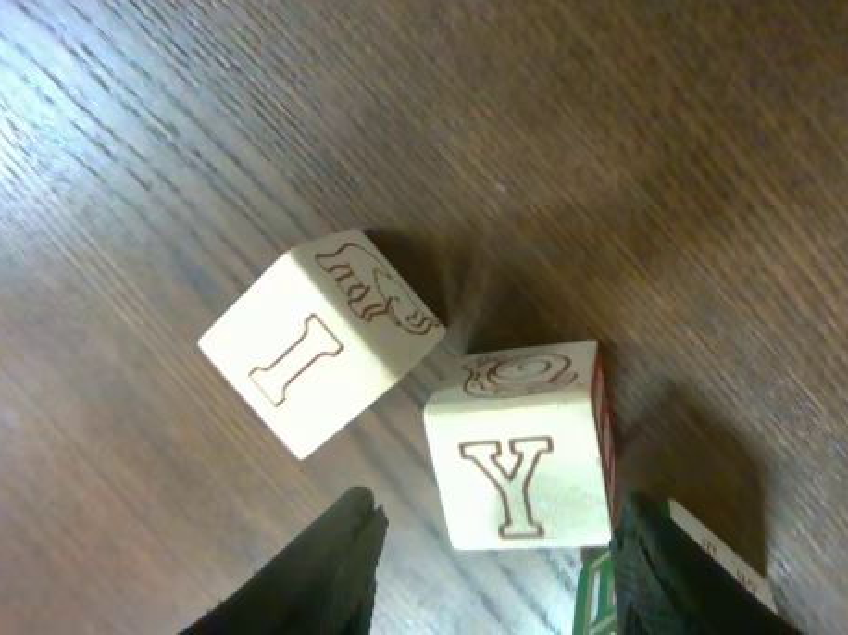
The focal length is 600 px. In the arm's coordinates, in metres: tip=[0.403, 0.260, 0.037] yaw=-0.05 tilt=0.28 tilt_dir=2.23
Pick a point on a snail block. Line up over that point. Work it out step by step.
Snail block: at (323, 336)
Where the gripper would land: (505, 481)
Error right in the picture ≈ -0.033 m
Error up in the picture ≈ 0.025 m
Picture right, in the arm's axes = (cos(yaw), sin(yaw)) = (cos(-0.05), sin(-0.05)) = (0.999, -0.050)
Picture up, in the arm's axes = (-sin(yaw), cos(yaw)) = (0.050, 0.999)
Move = error right × picture right + error up × picture up = -0.033 × (0.999, -0.050) + 0.025 × (0.050, 0.999) = (-0.032, 0.027) m
Target = tip + move = (0.403, 0.260) + (-0.032, 0.027) = (0.371, 0.287) m
Length of the move = √((-0.032)² + 0.027²) = 0.042 m
Lined up before moving (within 0.02 m)? 0.042 ≥ 0.02, so no
